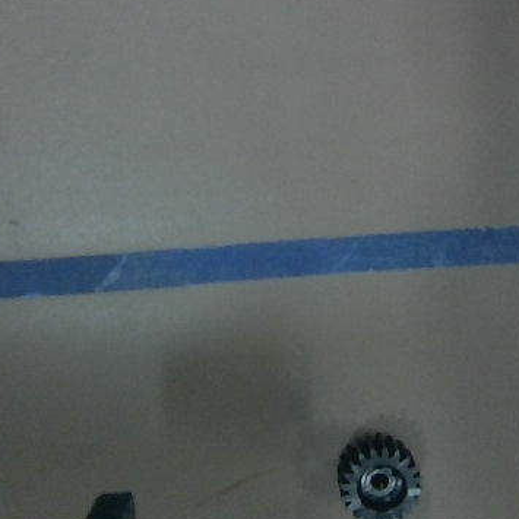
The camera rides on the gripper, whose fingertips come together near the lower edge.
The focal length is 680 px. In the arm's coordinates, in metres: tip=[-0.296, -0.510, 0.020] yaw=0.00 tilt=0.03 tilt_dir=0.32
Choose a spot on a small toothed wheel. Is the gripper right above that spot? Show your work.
Small toothed wheel: pixel (379, 477)
Going straight down, the gripper lands at: (327, 457)
Offset right in the image ≈ 0.014 m
Offset up in the image ≈ -0.003 m
Image right, in the arm's axes = (cos(yaw), sin(yaw)) = (cos(0.00), sin(0.00)) = (1.000, 0.000)
Image up, in the arm's axes = (-sin(yaw), cos(yaw)) = (0.000, 1.000)
Move = offset right × image right + offset up × image up = 0.014 × (1.000, 0.000) + (-0.003) × (0.000, 1.000) = (0.014, -0.003) m
Target = tip + move = (-0.296, -0.510) + (0.014, -0.003) = (-0.282, -0.513) m
Length of the move = √(0.014² + (-0.003)²) = 0.014 m
Lined up (within 0.02 m)? 0.014 < 0.02, so yes
